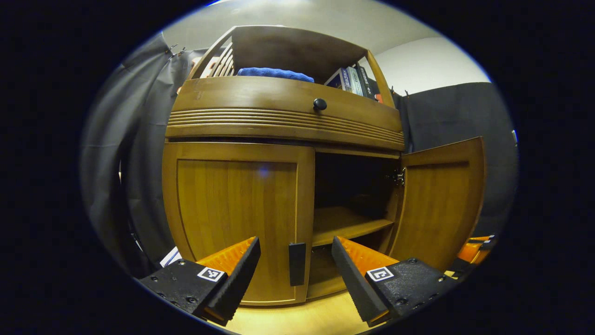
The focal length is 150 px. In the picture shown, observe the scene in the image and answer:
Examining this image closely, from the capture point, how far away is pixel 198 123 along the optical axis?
0.197 metres

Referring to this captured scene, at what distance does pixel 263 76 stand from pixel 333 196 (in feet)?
1.856

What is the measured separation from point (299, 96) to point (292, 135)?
9.5 centimetres

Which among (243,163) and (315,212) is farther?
(315,212)

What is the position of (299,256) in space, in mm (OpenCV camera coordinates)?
(3, 205, 261)

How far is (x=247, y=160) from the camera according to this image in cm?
23.6

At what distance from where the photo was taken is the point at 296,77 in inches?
11.18

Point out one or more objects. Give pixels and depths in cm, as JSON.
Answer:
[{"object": "shelf", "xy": [347, 223], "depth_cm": 37.6}, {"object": "shoe cabinet", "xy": [283, 117], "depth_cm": 24.4}]

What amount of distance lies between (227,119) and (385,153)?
1.139ft

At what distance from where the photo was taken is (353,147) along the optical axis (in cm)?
29.3

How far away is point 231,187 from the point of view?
231mm

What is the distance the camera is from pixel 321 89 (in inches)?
10.62

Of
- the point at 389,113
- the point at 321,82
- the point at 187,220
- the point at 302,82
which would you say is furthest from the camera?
the point at 321,82

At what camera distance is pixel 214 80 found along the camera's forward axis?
20.5 cm

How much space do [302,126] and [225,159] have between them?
0.147 meters

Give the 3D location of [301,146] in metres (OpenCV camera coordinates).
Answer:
(0.007, -0.048, 0.264)

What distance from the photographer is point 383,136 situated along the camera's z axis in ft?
0.988

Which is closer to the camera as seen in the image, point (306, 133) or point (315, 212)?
point (306, 133)
